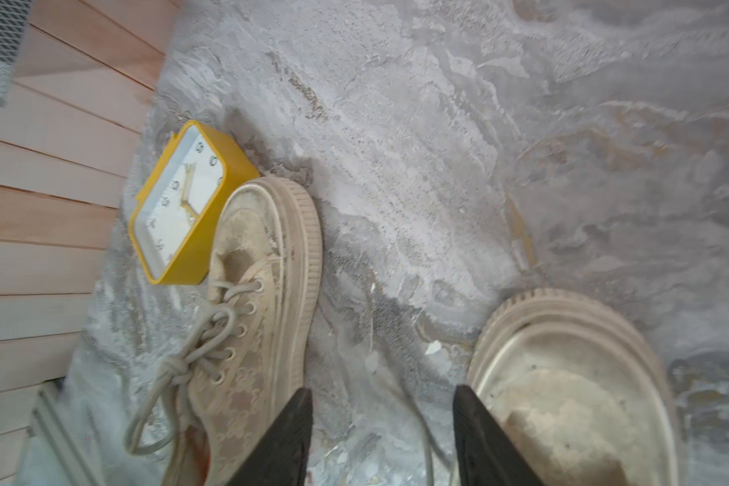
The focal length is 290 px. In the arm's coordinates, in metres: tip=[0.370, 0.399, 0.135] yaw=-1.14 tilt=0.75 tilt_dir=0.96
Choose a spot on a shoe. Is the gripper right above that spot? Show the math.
Shoe: pixel (226, 385)
Going straight down, the gripper lands at: (458, 346)
Gap right in the image ≈ -0.137 m
Gap up in the image ≈ -0.024 m
Image right, in the arm's axes = (cos(yaw), sin(yaw)) = (cos(-1.14), sin(-1.14)) = (0.418, -0.909)
Image up, in the arm's axes = (-sin(yaw), cos(yaw)) = (0.909, 0.418)
Move = gap right × image right + gap up × image up = -0.137 × (0.418, -0.909) + (-0.024) × (0.909, 0.418) = (-0.079, 0.115) m
New position = tip + move = (0.370, 0.399) + (-0.079, 0.115) = (0.291, 0.514) m
Length of the move = √((-0.079)² + 0.115²) = 0.140 m
Lined up (within 0.02 m)? 0.140 ≥ 0.02, so no
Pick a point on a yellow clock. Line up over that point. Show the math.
Yellow clock: pixel (203, 166)
Going straight down, the gripper lands at: (458, 346)
Gap right in the image ≈ -0.237 m
Gap up in the image ≈ 0.148 m
Image right, in the arm's axes = (cos(yaw), sin(yaw)) = (cos(-1.14), sin(-1.14)) = (0.418, -0.909)
Image up, in the arm's axes = (-sin(yaw), cos(yaw)) = (0.909, 0.418)
Move = gap right × image right + gap up × image up = -0.237 × (0.418, -0.909) + 0.148 × (0.909, 0.418) = (0.035, 0.277) m
New position = tip + move = (0.370, 0.399) + (0.035, 0.277) = (0.405, 0.676) m
Length of the move = √(0.035² + 0.277²) = 0.279 m
Lined up before moving (within 0.02 m)? 0.279 ≥ 0.02, so no
